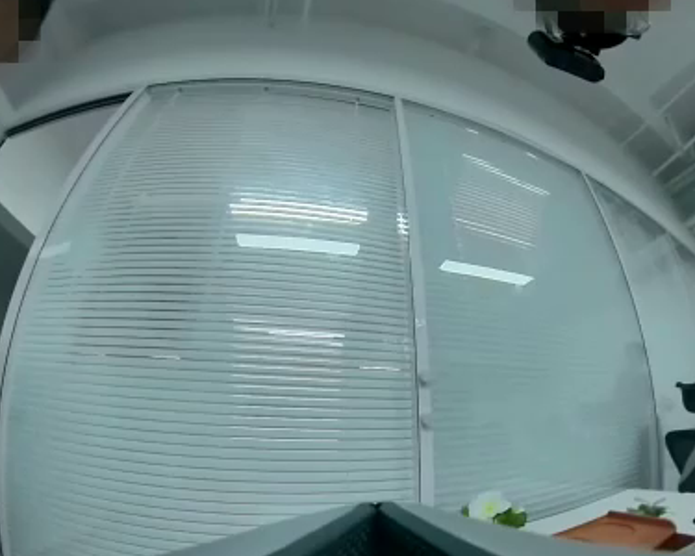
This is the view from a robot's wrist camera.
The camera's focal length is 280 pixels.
the spot at pixel column 473, row 382 camera range - 61 centimetres
estimated depth of the spot at pixel column 462, row 214 - 87 centimetres
the spot at pixel column 325, row 195 camera distance - 83 centimetres
the spot at pixel column 416, row 427 depth estimate - 54 centimetres
farther from viewpoint the spot at pixel column 195, row 117 vs the spot at pixel column 128, row 341 - the spot at pixel column 195, row 117
the spot at pixel column 303, row 314 depth - 64 centimetres
Euclidean the spot at pixel column 303, row 314–the spot at pixel column 462, row 214 - 60 centimetres
